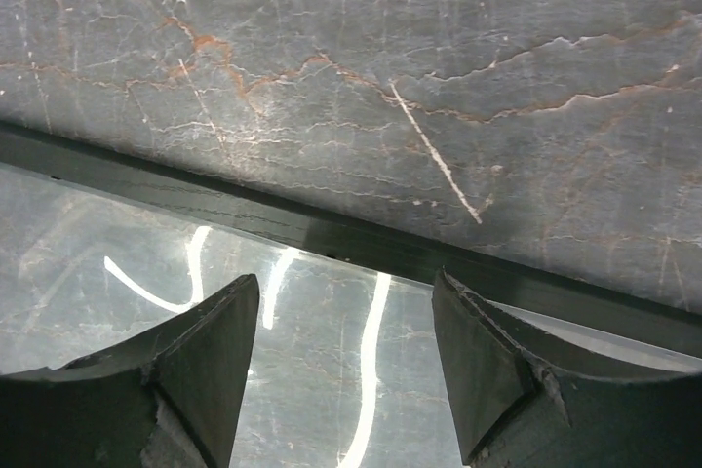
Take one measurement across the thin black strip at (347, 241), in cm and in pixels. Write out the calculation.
Physical size ≈ 1.9 cm
Edge pixels: (343, 260), (354, 219)
Apparent size = √((354 - 343)² + (260 - 219)²) = 42 px
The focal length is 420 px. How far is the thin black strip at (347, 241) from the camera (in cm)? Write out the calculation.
Distance = focal length · physical size / apparent size = 420 · 1.9 / 42 = 19.0 cm
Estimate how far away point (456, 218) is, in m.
0.179
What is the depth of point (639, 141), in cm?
16.0
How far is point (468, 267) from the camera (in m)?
0.182
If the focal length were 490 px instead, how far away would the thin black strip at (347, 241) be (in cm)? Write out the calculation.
Distance = focal length · physical size / apparent size = 490 · 1.9 / 42 = 22.2 cm
